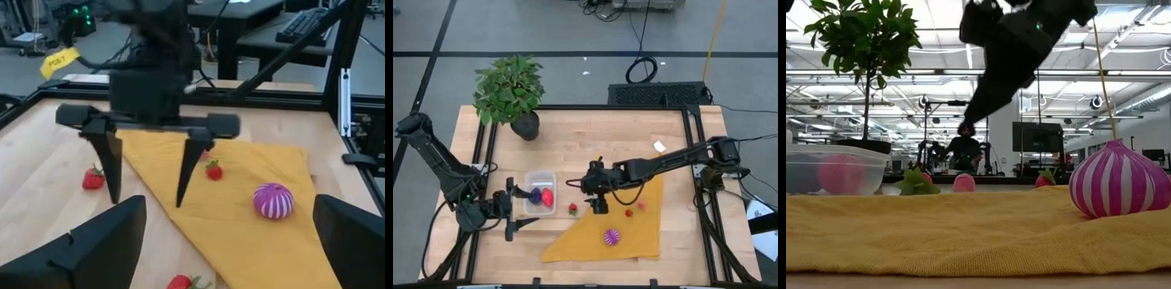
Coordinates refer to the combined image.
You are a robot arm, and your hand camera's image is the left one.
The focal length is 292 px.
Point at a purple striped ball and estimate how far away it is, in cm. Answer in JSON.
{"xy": [274, 201], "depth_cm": 39.2}
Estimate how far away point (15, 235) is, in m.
0.390
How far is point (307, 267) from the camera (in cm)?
34.6
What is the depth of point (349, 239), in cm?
8.5
